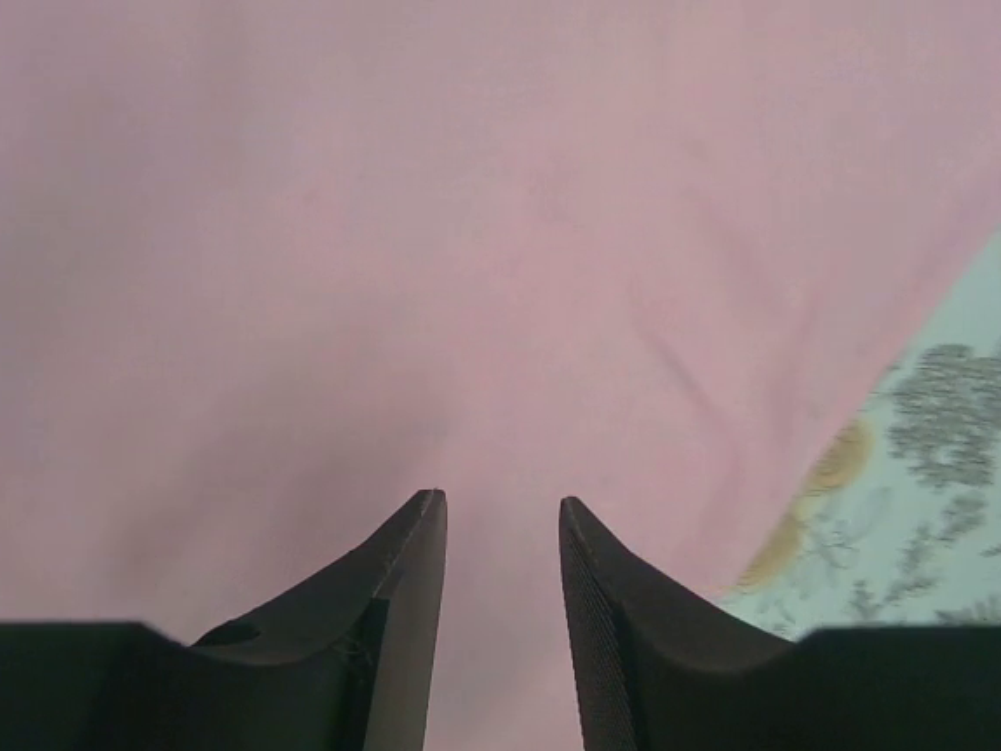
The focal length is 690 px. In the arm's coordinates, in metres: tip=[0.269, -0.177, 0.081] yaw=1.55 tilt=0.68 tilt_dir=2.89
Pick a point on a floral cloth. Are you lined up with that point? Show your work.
Floral cloth: pixel (932, 514)
Where the gripper would land if it went straight down: (460, 437)
Gap right in the picture ≈ 0.176 m
Gap up in the picture ≈ -0.036 m
Picture right, in the arm's axes = (cos(yaw), sin(yaw)) = (cos(1.55), sin(1.55)) = (0.021, 1.000)
Picture up, in the arm's axes = (-sin(yaw), cos(yaw)) = (-1.000, 0.021)
Move = gap right × picture right + gap up × picture up = 0.176 × (0.021, 1.000) + (-0.036) × (-1.000, 0.021) = (0.040, 0.175) m
Target = tip + move = (0.269, -0.177) + (0.040, 0.175) = (0.309, -0.002) m
Distance to move = √(0.040² + 0.175²) = 0.180 m
Lined up (within 0.02 m)? 0.180 ≥ 0.02, so no
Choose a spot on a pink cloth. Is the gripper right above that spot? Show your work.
Pink cloth: pixel (314, 260)
Where the gripper would land if it went straight down: (460, 437)
Gap right in the picture ≈ -0.041 m
Gap up in the picture ≈ 0.053 m
Picture right, in the arm's axes = (cos(yaw), sin(yaw)) = (cos(1.55), sin(1.55)) = (0.021, 1.000)
Picture up, in the arm's axes = (-sin(yaw), cos(yaw)) = (-1.000, 0.021)
Move = gap right × picture right + gap up × picture up = -0.041 × (0.021, 1.000) + 0.053 × (-1.000, 0.021) = (-0.054, -0.040) m
Target = tip + move = (0.269, -0.177) + (-0.054, -0.040) = (0.215, -0.217) m
Distance to move = √((-0.054)² + (-0.040)²) = 0.067 m
Lined up (within 0.02 m)? 0.067 ≥ 0.02, so no
